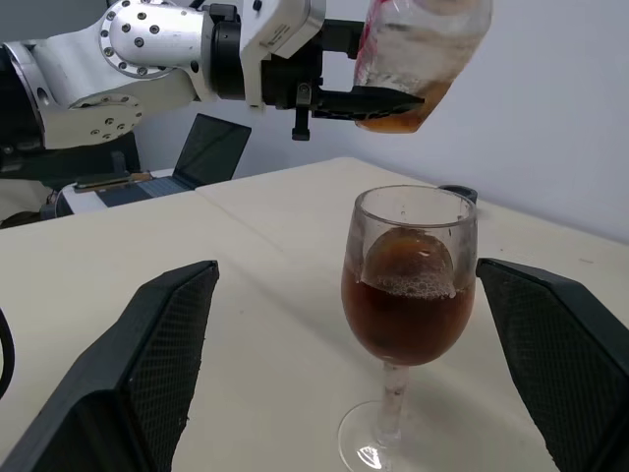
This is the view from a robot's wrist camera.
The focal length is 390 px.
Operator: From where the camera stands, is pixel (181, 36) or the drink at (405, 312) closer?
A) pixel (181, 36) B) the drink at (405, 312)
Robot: B)
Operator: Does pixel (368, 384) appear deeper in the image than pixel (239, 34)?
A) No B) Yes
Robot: B)
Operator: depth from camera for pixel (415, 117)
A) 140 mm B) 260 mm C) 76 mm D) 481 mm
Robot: B)
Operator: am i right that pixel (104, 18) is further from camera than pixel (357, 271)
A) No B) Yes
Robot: B)
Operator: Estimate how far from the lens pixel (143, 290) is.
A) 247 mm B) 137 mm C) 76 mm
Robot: C)
